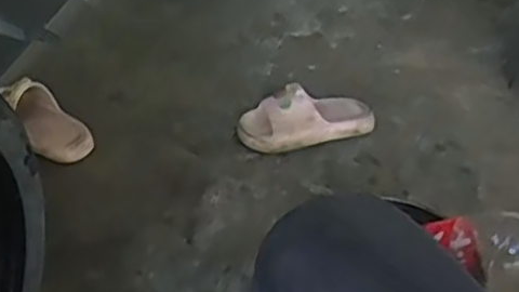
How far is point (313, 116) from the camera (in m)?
1.173
